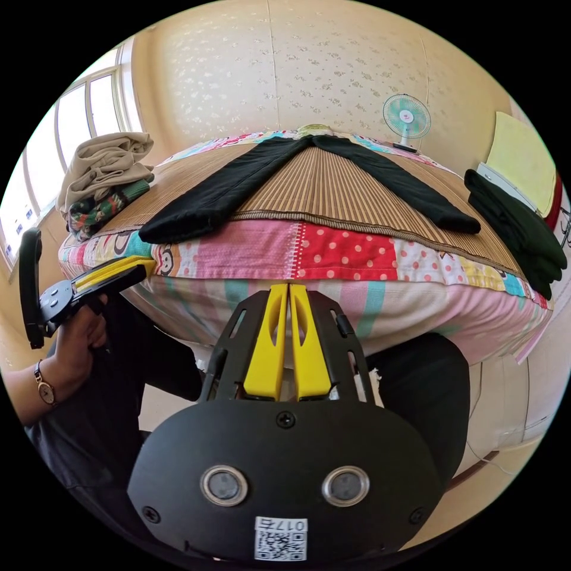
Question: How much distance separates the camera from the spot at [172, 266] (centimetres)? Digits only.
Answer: 18.6

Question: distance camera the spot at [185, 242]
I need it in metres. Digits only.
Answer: 0.180

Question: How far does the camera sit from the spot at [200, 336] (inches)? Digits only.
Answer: 11.6

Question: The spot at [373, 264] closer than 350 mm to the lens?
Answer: Yes

